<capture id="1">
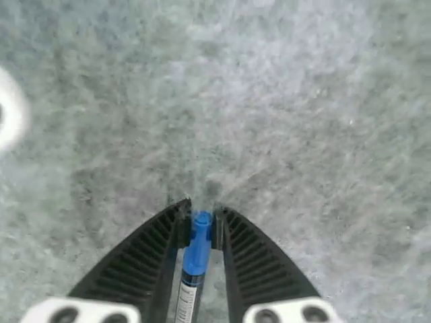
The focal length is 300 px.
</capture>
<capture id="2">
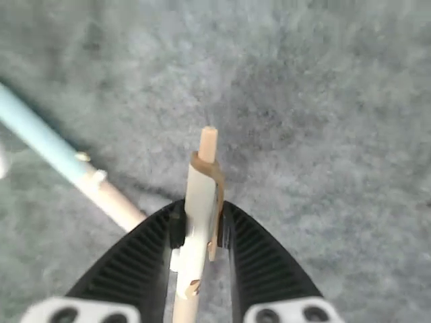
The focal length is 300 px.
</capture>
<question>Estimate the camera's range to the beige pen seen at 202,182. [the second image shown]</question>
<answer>119 mm</answer>
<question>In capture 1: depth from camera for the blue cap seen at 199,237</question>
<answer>125 mm</answer>
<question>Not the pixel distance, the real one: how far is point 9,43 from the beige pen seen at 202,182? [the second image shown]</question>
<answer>112 mm</answer>
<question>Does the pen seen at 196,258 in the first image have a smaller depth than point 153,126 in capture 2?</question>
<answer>yes</answer>
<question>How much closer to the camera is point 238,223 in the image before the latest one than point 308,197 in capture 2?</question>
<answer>40 mm</answer>
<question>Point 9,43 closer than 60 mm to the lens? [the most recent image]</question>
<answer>no</answer>
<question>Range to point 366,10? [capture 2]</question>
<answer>126 mm</answer>
